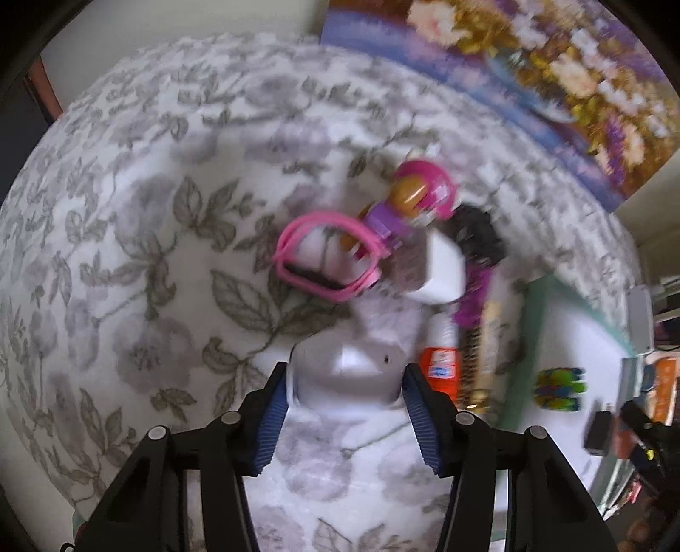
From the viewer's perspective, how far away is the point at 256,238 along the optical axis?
0.550 feet

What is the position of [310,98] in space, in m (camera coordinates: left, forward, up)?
(0.034, 0.208, 0.205)

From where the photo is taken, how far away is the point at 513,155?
0.785 ft

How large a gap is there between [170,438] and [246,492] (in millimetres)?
107

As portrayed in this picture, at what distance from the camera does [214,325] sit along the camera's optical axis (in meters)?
0.150

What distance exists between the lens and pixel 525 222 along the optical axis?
0.214 metres

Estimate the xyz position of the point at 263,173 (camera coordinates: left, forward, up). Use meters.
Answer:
(0.063, 0.179, 0.097)

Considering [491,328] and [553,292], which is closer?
[491,328]

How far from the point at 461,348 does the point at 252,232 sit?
0.169 m

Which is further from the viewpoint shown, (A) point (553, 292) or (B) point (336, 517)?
(A) point (553, 292)

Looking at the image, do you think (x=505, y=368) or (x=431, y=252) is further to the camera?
(x=505, y=368)

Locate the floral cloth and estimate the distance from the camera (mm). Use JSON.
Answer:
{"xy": [127, 212], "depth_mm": 153}

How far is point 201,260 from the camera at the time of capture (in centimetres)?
15.8

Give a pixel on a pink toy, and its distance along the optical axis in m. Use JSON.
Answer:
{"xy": [418, 193], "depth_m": 0.126}

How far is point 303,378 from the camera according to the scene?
0.347 feet

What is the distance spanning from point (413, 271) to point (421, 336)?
5.0 centimetres

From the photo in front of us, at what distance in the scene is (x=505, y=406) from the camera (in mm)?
165

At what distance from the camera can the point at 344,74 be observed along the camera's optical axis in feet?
0.744

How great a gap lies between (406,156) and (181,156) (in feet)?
0.653
